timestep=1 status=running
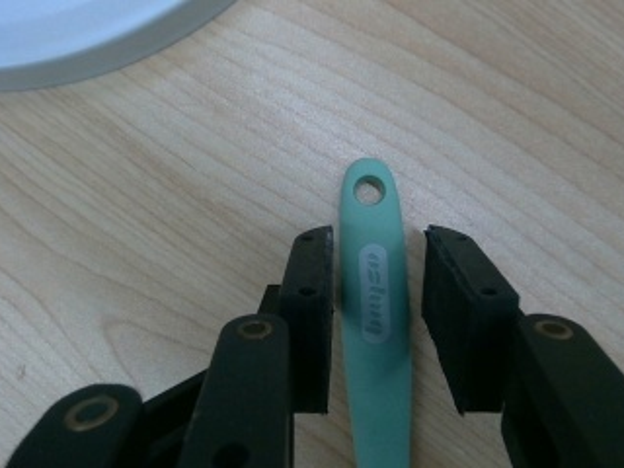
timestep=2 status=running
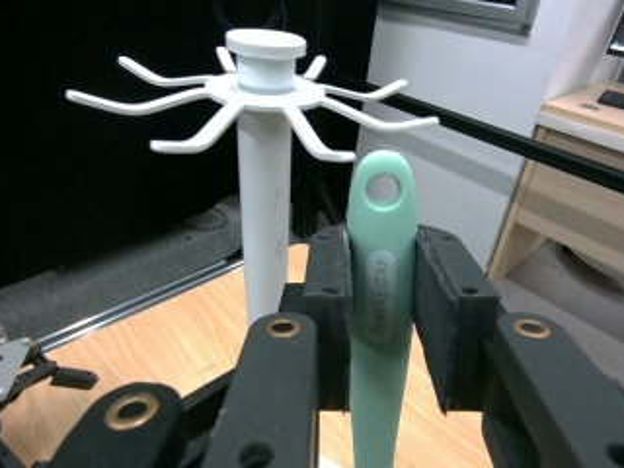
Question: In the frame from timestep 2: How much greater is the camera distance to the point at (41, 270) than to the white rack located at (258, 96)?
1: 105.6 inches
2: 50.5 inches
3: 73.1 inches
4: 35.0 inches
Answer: 2

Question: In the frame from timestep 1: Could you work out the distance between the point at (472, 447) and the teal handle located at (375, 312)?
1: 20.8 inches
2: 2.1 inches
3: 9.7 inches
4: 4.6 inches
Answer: 2

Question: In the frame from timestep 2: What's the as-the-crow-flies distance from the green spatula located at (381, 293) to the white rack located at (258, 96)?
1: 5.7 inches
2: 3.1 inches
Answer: 2

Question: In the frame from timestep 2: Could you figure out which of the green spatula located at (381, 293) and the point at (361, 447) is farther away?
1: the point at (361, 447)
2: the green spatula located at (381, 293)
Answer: 1

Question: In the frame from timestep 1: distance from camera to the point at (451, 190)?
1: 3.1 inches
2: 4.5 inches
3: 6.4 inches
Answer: 2

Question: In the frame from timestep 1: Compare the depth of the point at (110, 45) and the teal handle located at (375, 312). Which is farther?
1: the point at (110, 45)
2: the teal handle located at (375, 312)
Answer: 1

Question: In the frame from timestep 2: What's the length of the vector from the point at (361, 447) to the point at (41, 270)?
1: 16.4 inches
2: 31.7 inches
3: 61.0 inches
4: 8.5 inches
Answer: 3

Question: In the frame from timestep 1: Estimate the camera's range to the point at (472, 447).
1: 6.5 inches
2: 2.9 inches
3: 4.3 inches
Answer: 3

